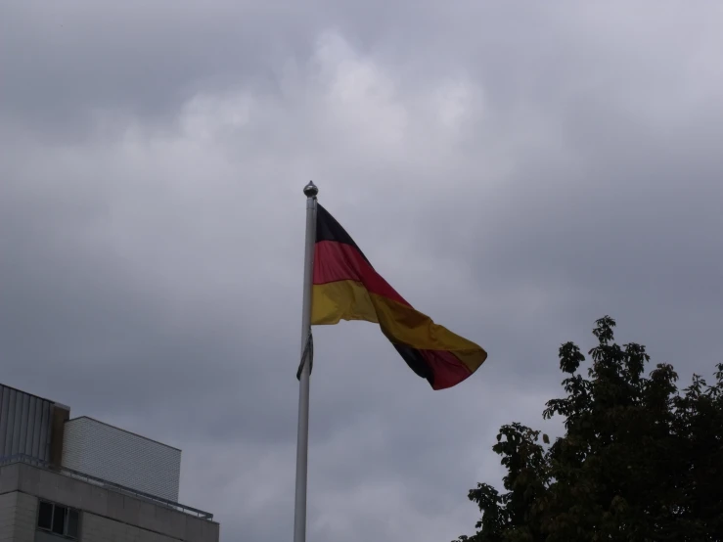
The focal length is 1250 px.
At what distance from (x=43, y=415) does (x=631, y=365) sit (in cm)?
4098

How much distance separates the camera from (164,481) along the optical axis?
218 ft

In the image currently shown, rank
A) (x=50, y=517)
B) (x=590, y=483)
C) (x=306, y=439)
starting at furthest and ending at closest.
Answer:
(x=50, y=517) > (x=590, y=483) > (x=306, y=439)

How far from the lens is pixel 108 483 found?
61.2 metres

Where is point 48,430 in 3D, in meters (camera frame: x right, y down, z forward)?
(-16.13, 8.24, 64.44)

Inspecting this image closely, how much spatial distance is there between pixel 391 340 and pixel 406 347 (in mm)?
295

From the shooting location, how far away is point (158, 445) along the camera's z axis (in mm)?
67062

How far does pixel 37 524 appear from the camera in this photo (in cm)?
5497

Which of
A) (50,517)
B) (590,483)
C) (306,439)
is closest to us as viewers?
(306,439)

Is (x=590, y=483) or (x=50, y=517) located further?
(x=50, y=517)

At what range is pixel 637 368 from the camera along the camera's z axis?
102 feet

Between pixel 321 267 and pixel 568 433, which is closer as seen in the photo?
pixel 321 267

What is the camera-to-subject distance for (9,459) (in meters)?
57.5

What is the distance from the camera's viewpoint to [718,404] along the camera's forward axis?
29578 mm

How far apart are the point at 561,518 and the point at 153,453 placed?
138 ft

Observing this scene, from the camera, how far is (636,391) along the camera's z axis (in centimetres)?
3073

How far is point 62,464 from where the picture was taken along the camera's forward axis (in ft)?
209

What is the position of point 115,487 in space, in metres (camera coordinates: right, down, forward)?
(-12.05, 10.64, 61.41)

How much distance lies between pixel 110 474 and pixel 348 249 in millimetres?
44268

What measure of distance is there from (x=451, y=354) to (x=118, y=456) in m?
44.8

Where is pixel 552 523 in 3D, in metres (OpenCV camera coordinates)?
(4.27, 5.66, 28.00)

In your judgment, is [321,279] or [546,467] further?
[546,467]

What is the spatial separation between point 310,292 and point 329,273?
69 centimetres
